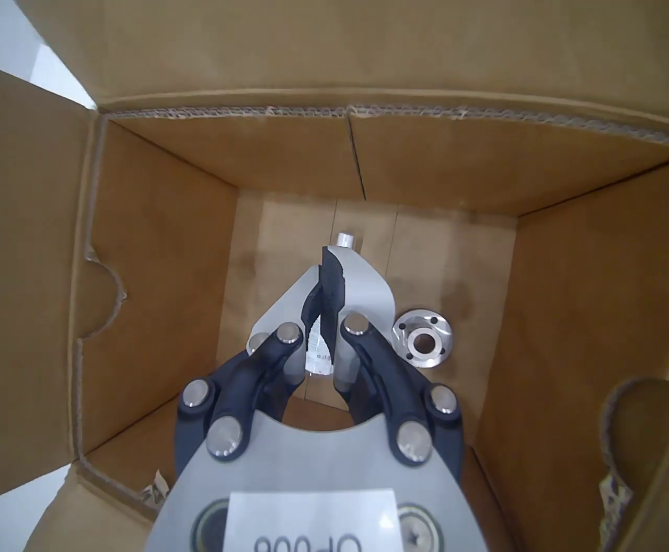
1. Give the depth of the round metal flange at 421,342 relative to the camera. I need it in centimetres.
The round metal flange at 421,342 sits about 23.3 cm away.
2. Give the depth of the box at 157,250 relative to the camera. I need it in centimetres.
The box at 157,250 sits about 20.0 cm away.
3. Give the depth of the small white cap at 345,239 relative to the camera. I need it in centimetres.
The small white cap at 345,239 sits about 24.0 cm away.
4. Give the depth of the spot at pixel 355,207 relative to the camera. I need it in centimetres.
The spot at pixel 355,207 sits about 25.9 cm away.
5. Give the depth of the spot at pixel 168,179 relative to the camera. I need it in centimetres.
The spot at pixel 168,179 sits about 19.4 cm away.
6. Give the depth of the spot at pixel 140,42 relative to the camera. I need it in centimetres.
The spot at pixel 140,42 sits about 9.9 cm away.
